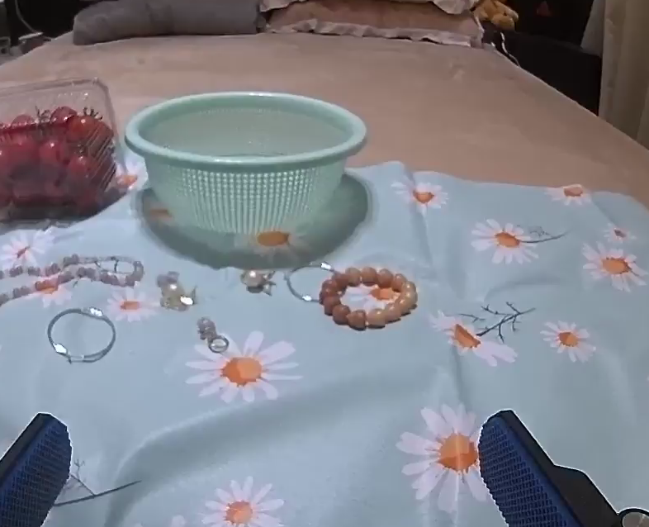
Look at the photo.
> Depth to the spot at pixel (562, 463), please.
Looks like 24.1cm.
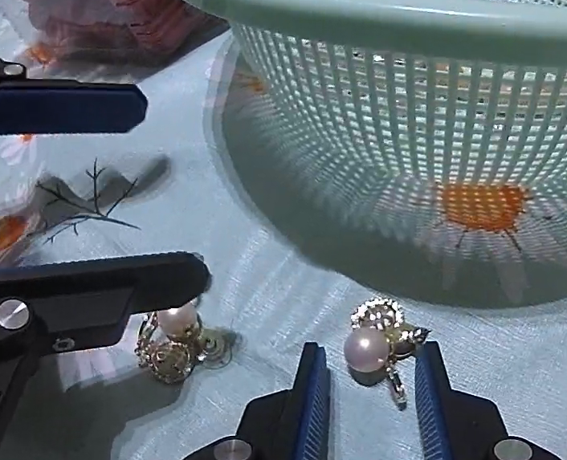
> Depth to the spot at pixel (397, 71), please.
Looks like 9.9cm.
